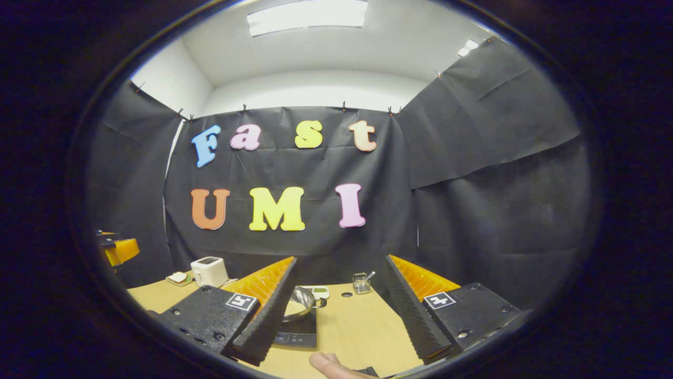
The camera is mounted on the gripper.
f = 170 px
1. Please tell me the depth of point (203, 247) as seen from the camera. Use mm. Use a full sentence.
The picture puts point (203, 247) at a depth of 791 millimetres.
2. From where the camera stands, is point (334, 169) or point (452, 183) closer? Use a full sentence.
Between point (334, 169) and point (452, 183), the lens is nearest to point (452, 183).
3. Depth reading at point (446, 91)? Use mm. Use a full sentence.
The range from the camera to point (446, 91) is 701 millimetres.
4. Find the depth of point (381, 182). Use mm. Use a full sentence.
The range from the camera to point (381, 182) is 1127 millimetres.
